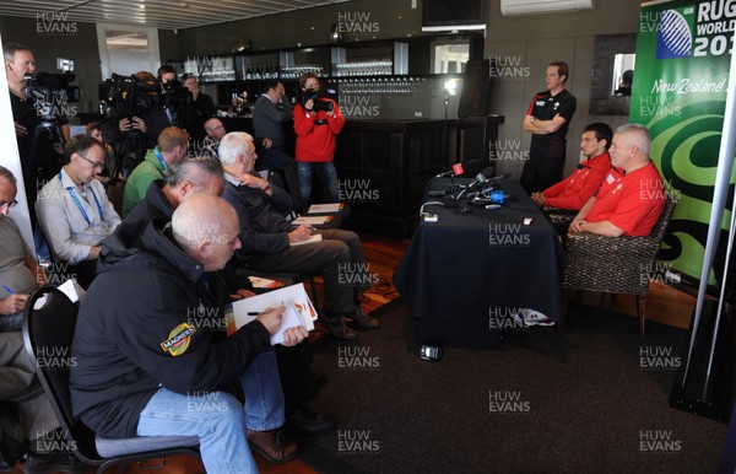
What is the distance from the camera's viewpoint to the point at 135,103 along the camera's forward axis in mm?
3809

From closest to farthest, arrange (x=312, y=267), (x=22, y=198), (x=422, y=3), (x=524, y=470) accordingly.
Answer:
(x=524, y=470) < (x=22, y=198) < (x=312, y=267) < (x=422, y=3)

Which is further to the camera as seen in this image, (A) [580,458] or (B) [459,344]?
(B) [459,344]

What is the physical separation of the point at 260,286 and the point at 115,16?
372 inches

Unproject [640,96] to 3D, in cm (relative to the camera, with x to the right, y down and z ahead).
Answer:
(220, -113, 421)

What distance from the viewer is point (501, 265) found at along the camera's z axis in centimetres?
271

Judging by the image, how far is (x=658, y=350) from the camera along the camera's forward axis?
118 inches

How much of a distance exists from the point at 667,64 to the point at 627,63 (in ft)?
5.24

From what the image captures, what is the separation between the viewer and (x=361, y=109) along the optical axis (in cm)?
837

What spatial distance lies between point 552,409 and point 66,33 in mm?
11302

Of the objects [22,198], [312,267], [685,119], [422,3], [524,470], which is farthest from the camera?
[422,3]

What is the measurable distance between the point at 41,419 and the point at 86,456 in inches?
28.0

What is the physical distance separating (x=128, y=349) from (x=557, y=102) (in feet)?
13.6

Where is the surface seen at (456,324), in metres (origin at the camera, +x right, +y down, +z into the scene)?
(0.50, 0.50, 2.96)

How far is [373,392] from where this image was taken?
8.54ft

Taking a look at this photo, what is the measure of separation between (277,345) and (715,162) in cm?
333

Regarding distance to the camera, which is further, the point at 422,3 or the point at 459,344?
the point at 422,3

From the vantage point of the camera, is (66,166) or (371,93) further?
(371,93)

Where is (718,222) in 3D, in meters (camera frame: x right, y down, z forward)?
(1.58, -0.06, 2.35)

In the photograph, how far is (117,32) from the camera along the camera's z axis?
10758 millimetres

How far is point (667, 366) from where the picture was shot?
2836 millimetres

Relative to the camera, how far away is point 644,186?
2910mm

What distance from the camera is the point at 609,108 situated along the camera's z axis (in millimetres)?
5621
